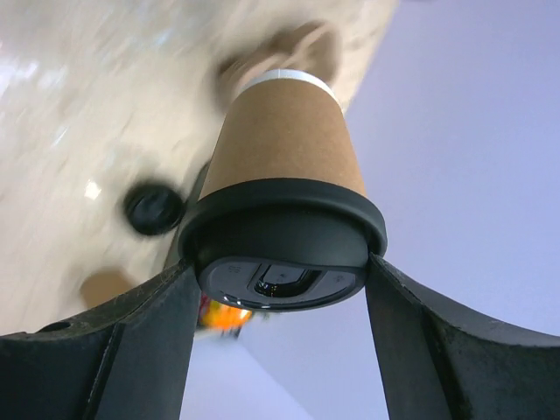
In camera coordinates, the point at (276, 392) has a depth of 0.817 metres.
Along the optical axis, the point at (106, 51) lies beyond the point at (394, 379) by 0.289 metres.
The vector from the point at (394, 379) to the point at (276, 392) has a length of 0.815 metres.
The point at (366, 282) is at a depth of 0.132 metres.
Out of the point at (207, 111) and the point at (71, 187), closest to the camera is the point at (71, 187).
The distance between the lens and the point at (545, 101) is 0.571 metres.
The Euclidean distance from the point at (106, 51) to the point at (545, 101) measures 0.666 metres.
From the point at (71, 187) to the point at (366, 282) it is 0.425 metres.
